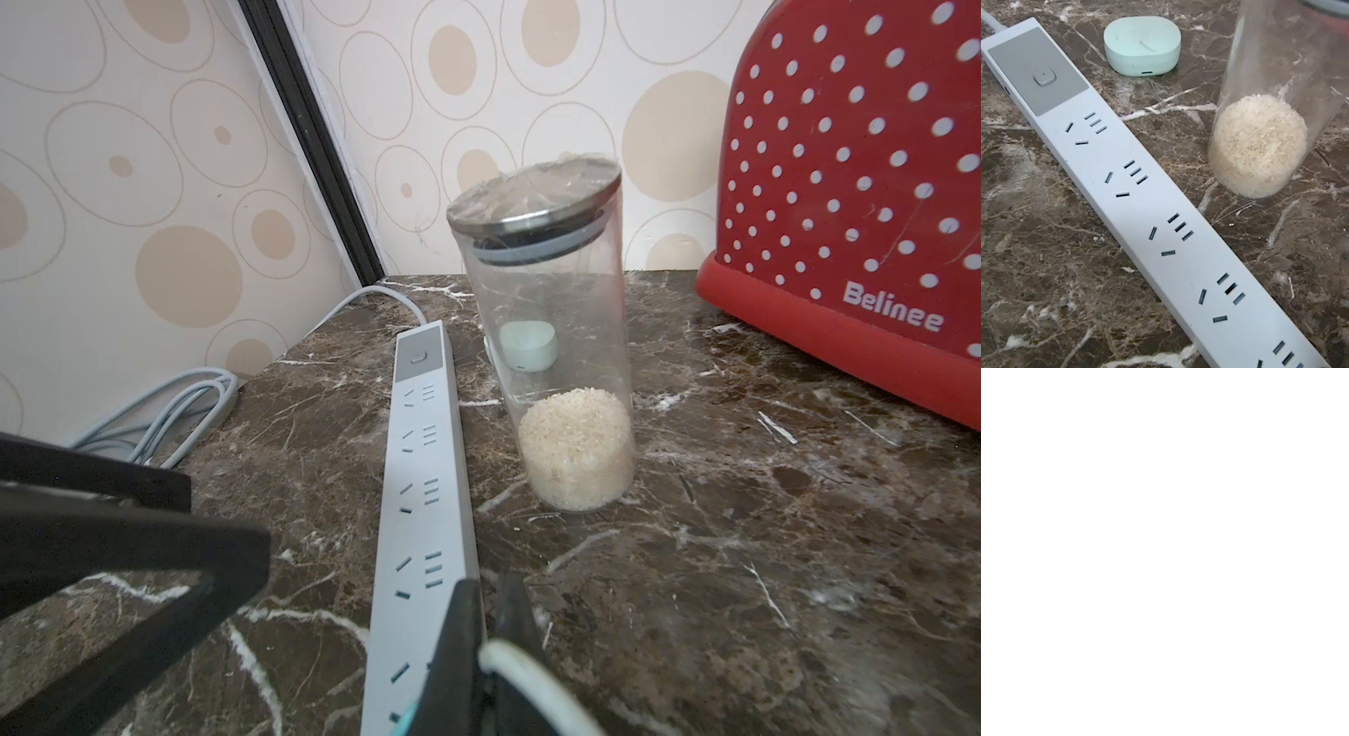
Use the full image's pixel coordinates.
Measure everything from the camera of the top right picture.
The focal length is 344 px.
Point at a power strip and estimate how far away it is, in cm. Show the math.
Pixel: (1136, 205)
Endpoints: (1143, 276), (1211, 226)
Apparent size = √((1211 − 1143)² + (276 − 226)²) = 84 px
Real size ≈ 4.5 cm
Depth = focal length × real size ÷ apparent size = 344 × 4.5 ÷ 84 = 18.4 cm
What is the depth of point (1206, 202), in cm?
23.8
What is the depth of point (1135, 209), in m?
0.20
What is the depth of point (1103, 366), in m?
0.19
